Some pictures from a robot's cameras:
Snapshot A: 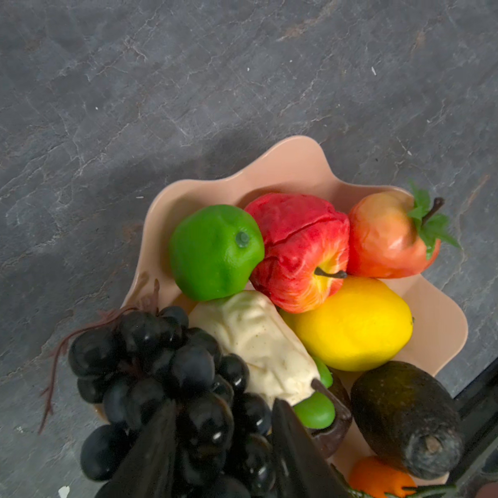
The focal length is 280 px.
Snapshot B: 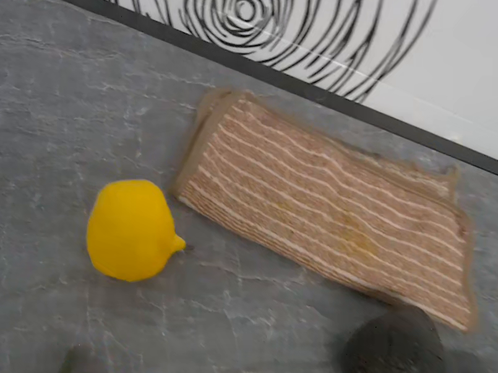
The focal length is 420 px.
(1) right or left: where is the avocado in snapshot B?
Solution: right
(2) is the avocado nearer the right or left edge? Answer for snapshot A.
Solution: right
